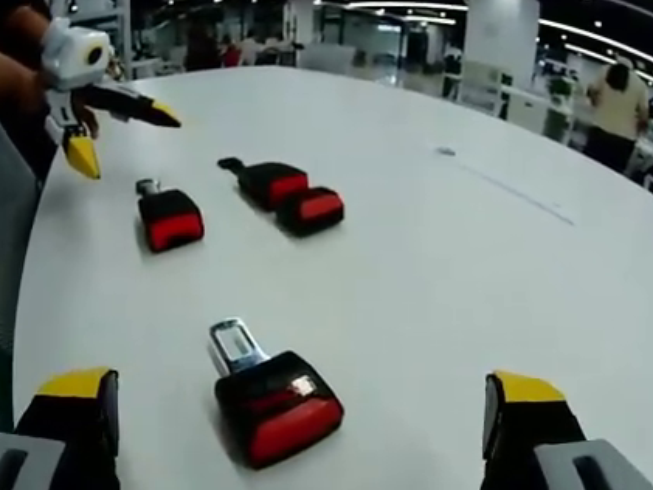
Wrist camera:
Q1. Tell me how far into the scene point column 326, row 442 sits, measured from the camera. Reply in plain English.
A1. From the lens, point column 326, row 442 is about 149mm away.

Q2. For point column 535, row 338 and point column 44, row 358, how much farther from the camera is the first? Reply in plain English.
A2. The range offset of point column 535, row 338 beyond point column 44, row 358 is 63mm.

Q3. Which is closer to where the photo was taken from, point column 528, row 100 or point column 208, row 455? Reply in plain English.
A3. Of point column 528, row 100 and point column 208, row 455, nearest the camera position is point column 208, row 455.

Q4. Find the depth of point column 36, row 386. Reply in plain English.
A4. Point column 36, row 386 is at a depth of 131mm.

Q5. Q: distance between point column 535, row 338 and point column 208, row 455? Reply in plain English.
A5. As the crow flies, point column 535, row 338 to point column 208, row 455 is 235mm.

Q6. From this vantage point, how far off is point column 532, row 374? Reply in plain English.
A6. Point column 532, row 374 lies at roughly 186mm from the camera.

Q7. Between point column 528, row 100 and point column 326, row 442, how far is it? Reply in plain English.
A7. Measured point to point, point column 326, row 442 and point column 528, row 100 are 3426mm apart.

